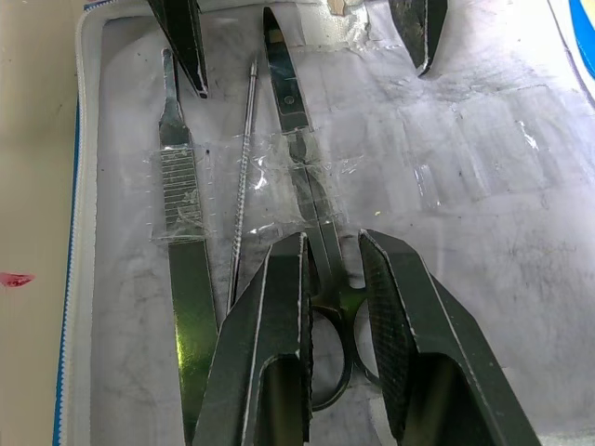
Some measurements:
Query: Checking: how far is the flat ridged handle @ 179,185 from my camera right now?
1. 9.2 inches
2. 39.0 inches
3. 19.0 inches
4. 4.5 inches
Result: 4.
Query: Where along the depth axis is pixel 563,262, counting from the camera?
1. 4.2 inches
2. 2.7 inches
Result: 1.
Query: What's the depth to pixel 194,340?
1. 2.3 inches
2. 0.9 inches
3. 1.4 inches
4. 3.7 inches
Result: 4.
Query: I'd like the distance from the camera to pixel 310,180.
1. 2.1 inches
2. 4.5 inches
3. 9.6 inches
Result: 2.
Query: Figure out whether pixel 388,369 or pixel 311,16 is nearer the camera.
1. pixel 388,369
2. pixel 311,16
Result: 1.
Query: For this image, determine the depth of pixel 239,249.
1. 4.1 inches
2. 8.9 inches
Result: 1.
